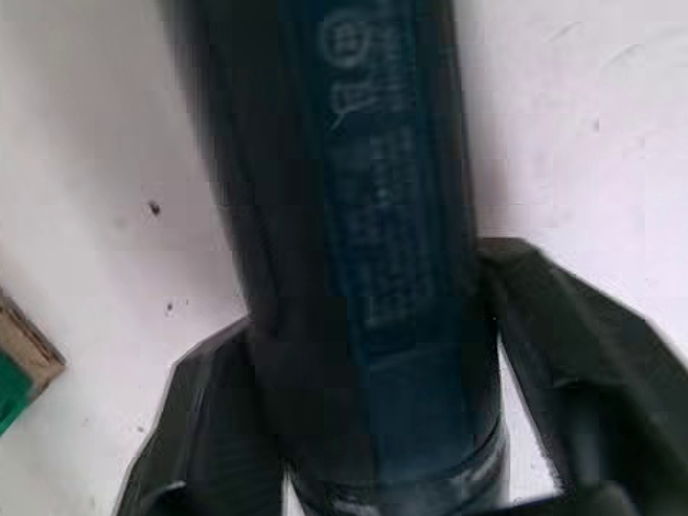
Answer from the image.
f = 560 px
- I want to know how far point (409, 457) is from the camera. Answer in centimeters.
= 8.0
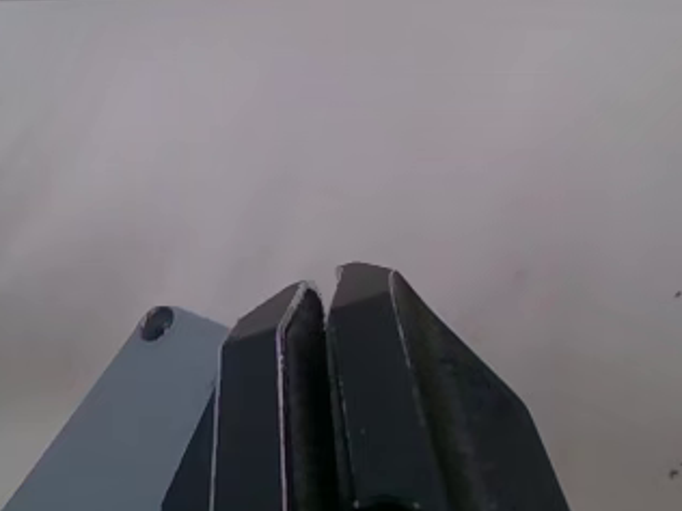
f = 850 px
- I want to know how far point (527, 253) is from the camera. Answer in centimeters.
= 18.7
